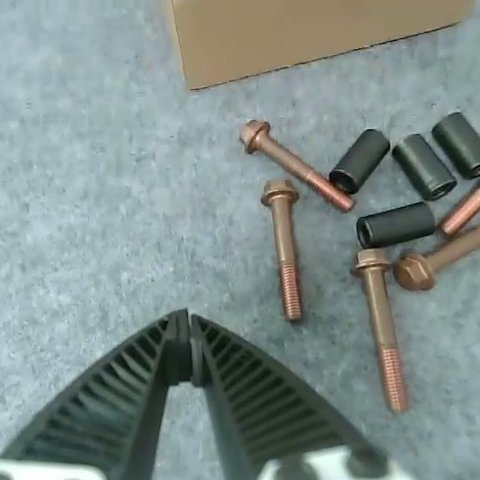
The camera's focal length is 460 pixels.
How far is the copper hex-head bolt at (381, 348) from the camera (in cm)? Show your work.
Actual size ≈ 7.4 cm
Edge pixels: (369, 248), (390, 410)
Apparent size = √((390 − 369)² + (410 − 248)²) = 163 px
Distance = focal length × actual size / apparent size = 460 × 7.4 / 163 = 20.9 cm
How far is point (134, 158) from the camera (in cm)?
27.7
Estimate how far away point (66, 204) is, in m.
0.27
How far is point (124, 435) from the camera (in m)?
0.09
